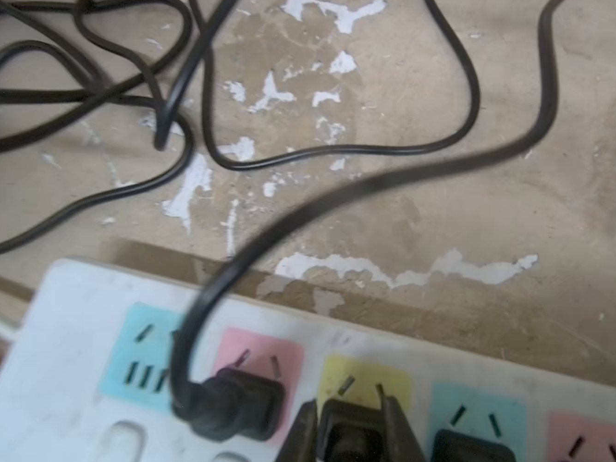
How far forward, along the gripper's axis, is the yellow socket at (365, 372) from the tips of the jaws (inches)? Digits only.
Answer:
0.8
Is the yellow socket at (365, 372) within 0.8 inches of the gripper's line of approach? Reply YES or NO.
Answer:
YES
